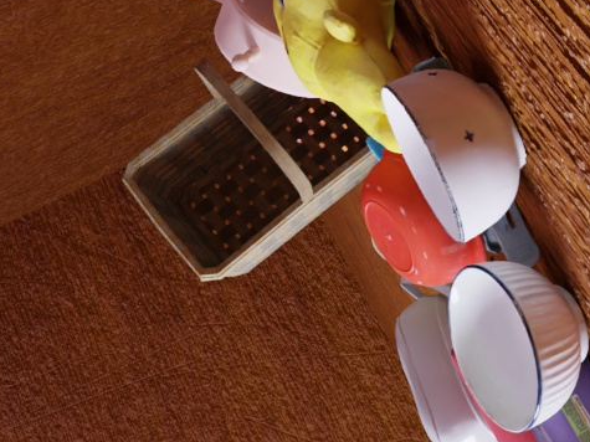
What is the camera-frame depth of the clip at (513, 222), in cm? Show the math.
Edges: (444, 58), (531, 266)
Actual size across the line of sight ≈ 16.7 cm
Size in the image = sqrt((531 - 444)^2 + (266 - 58)^2) = 225 px
Focal length ≈ 1140 px
Depth = focal length * actual size / size in the image = 1140 * 16.7 / 225 = 84.6 cm
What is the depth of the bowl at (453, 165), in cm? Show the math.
Edges: (412, 71), (495, 223)
Actual size across the line of sight ≈ 11.1 cm
Size in the image = sqrt((495 - 412)^2 + (223 - 71)^2) = 173 px
Depth = focal length * actual size / size in the image = 1140 * 11.1 / 173 = 73.1 cm
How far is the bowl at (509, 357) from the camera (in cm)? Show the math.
Edges: (518, 263), (518, 432)
Actual size across the line of sight ≈ 11.7 cm
Size in the image = 432 - 263 = 169 px
Depth = focal length * actual size / size in the image = 1140 * 11.7 / 169 = 78.9 cm
